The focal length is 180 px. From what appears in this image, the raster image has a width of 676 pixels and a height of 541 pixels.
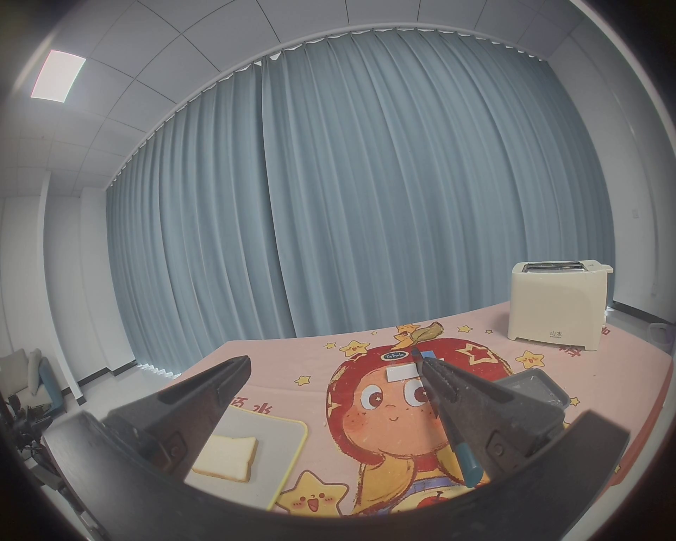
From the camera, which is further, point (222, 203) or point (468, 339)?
point (222, 203)

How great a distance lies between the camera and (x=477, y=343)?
0.347 m

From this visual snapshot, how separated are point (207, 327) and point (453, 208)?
198.3 centimetres

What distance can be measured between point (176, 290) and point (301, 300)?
1.242m

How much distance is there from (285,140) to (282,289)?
965mm

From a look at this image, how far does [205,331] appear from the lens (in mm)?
1300

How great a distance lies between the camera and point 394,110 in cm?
87.9

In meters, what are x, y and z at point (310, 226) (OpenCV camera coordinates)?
(-0.153, -0.255, 1.041)

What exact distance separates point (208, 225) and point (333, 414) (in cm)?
145.7

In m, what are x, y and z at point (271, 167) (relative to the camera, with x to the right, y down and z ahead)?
(-0.409, -0.645, 1.016)

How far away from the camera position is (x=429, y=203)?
37.01 inches

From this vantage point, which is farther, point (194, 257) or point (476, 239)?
point (194, 257)

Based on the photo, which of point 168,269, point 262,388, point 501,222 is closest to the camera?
point 262,388

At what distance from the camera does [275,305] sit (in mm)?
1113

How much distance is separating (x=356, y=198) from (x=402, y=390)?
3.118 feet

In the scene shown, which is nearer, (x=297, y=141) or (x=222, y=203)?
(x=297, y=141)

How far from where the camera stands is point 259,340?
0.631 m

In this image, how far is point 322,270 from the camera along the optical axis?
3.524ft

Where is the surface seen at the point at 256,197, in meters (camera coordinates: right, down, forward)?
(-0.514, -0.461, 1.060)

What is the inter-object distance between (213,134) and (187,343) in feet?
6.040

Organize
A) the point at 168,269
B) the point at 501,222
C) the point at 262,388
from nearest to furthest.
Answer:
1. the point at 262,388
2. the point at 501,222
3. the point at 168,269

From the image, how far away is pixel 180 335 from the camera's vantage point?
137.0 centimetres

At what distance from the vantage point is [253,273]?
1135mm
